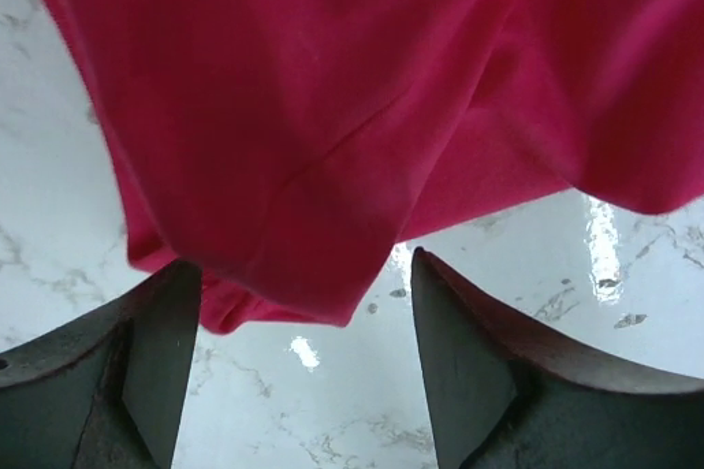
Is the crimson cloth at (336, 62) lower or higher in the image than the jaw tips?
higher
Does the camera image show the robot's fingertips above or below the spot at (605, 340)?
above
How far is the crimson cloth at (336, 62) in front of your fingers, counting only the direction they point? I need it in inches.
0.7 inches
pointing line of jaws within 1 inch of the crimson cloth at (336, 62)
no
